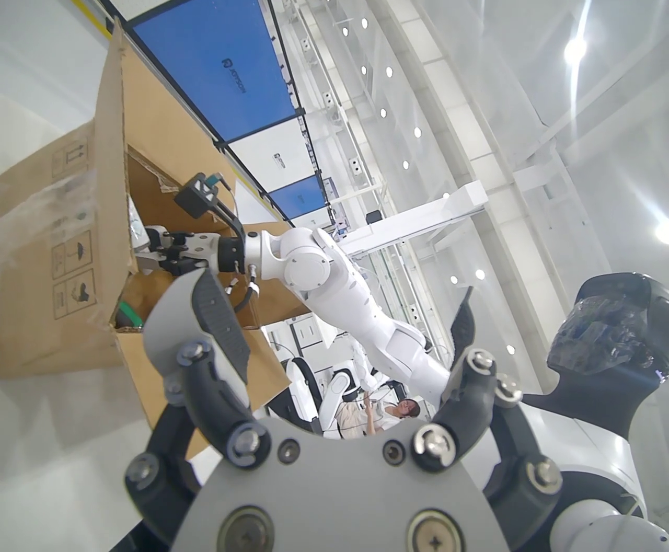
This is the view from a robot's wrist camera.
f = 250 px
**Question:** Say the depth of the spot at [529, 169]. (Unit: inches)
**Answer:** 158.4 in

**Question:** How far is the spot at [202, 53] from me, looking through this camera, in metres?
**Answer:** 1.902 m

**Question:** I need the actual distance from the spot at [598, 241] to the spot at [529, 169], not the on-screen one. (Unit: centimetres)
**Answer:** 155.1 cm

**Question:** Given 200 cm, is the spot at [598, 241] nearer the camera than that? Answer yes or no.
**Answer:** No

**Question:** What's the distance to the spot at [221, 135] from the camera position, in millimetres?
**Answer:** 2723 mm

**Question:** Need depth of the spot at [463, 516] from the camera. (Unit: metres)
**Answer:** 0.047 m

